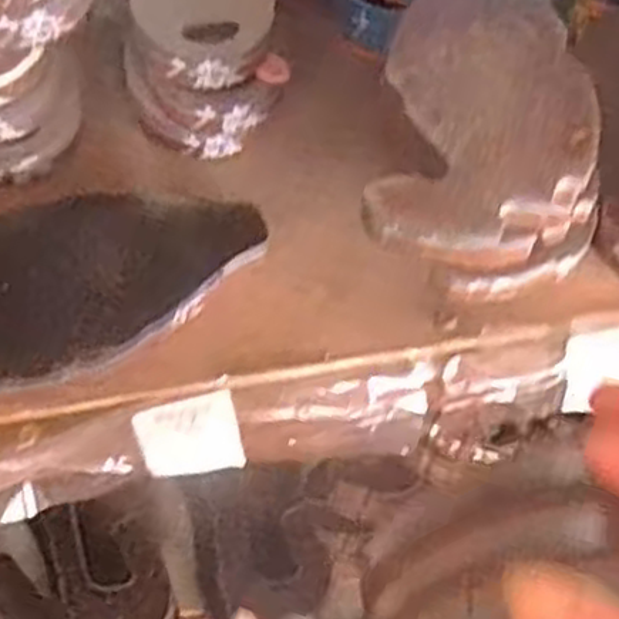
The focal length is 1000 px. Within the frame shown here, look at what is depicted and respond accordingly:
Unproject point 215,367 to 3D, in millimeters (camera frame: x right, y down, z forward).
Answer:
(-49, 31, 514)

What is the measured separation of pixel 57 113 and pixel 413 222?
23.6 centimetres

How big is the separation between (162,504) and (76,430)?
0.302 metres

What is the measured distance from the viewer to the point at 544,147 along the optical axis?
0.477m

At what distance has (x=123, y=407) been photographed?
499 mm

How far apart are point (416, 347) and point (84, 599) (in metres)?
0.369

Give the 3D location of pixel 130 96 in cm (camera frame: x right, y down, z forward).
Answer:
(-10.6, -12.4, 59.7)

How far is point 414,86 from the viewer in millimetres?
501

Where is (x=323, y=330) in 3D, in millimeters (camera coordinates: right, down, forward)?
(7, 12, 535)

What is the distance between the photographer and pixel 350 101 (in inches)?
24.64

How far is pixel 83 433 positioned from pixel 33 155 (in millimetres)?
165

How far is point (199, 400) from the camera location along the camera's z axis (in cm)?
49.9

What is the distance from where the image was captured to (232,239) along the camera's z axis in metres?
0.529

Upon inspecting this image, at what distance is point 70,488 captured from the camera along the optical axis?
527 millimetres

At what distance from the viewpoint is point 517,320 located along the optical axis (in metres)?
0.526

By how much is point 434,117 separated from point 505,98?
39 millimetres

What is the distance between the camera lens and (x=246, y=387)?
20.12 inches
